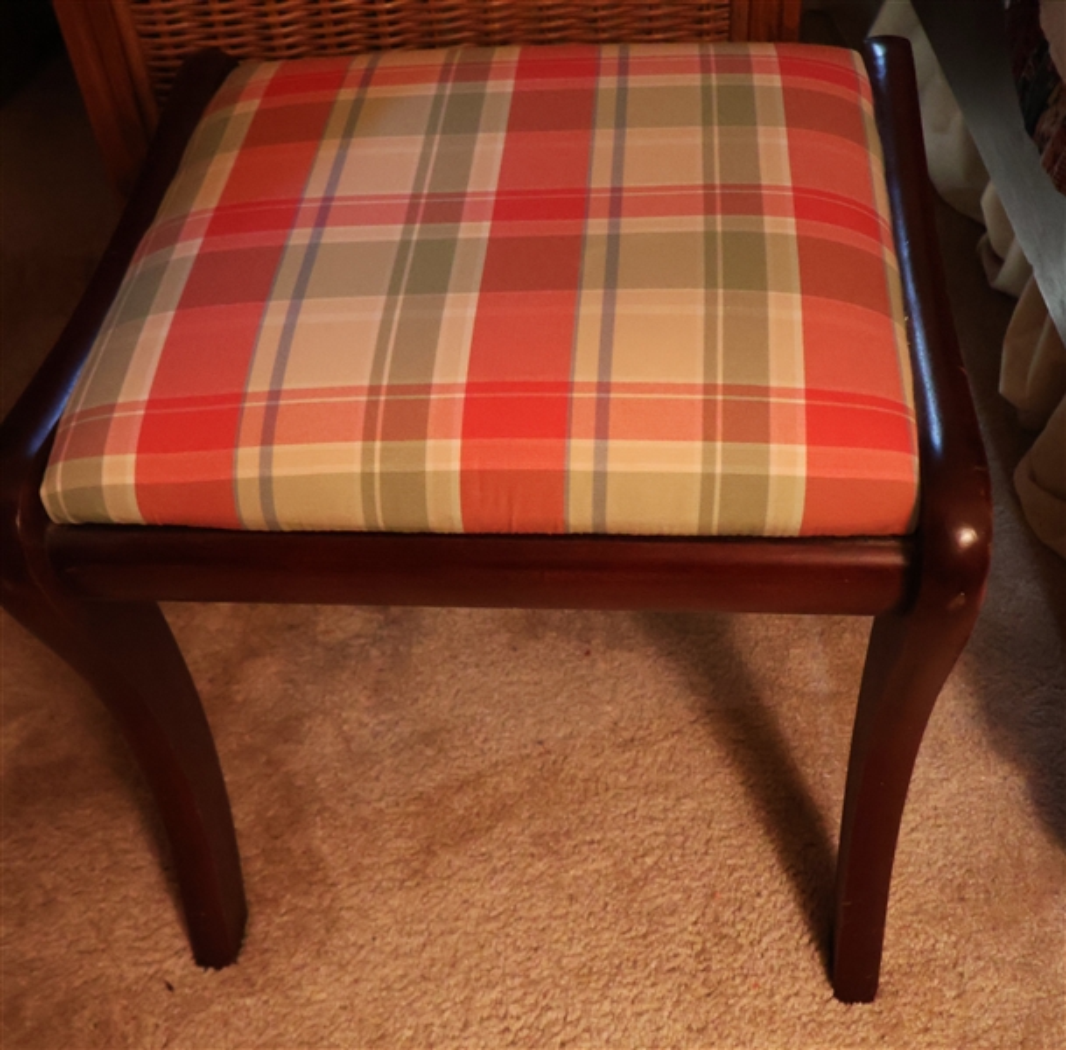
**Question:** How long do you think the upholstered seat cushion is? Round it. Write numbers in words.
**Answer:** Forty-two centimetres

